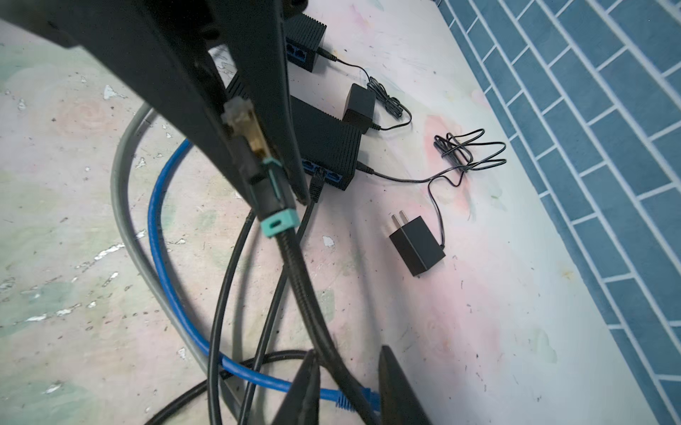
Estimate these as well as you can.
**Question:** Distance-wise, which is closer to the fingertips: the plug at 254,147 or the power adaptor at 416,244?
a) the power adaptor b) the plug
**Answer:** b

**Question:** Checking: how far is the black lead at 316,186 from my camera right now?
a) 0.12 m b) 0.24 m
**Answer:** b

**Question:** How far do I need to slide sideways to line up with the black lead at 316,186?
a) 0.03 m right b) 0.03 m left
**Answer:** b

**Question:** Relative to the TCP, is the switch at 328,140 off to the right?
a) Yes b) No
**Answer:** b

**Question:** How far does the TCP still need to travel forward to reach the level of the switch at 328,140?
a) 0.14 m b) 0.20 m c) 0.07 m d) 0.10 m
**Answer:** b

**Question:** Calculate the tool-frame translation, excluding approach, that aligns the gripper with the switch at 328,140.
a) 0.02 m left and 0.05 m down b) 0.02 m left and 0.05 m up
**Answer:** b

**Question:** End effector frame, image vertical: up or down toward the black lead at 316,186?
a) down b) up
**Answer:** b

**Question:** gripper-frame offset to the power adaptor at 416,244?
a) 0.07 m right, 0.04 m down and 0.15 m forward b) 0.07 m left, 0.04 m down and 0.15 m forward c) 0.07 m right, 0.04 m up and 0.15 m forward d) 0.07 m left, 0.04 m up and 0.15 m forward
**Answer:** a

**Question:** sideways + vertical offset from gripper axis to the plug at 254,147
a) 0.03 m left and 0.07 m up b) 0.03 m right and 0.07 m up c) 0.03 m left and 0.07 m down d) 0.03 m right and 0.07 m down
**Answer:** a

